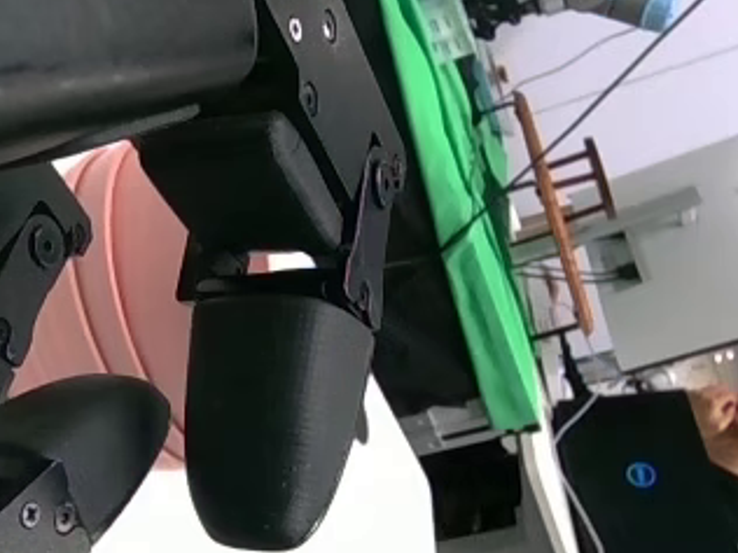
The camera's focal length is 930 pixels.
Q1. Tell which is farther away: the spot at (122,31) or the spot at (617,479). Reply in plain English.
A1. Measured from the camera, the farther of the spot at (122,31) and the spot at (617,479) is the spot at (617,479).

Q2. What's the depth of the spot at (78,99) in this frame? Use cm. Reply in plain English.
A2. The estimated depth of the spot at (78,99) from the camera is 7.6 centimeters.

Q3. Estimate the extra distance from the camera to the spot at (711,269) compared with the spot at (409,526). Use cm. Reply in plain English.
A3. Compared with the spot at (409,526), the spot at (711,269) is farther from the lens by 100.1 centimeters.

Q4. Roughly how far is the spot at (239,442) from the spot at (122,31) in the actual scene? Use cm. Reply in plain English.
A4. The distance from the spot at (239,442) to the spot at (122,31) is 7.2 centimeters.

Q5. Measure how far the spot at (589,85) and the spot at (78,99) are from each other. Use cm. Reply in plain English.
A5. The distance separating the spot at (589,85) and the spot at (78,99) is roughly 244.5 centimeters.

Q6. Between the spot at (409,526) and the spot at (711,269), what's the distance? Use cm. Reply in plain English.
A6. The spot at (711,269) lies at a distance from the spot at (409,526) of about 119.0 centimeters.

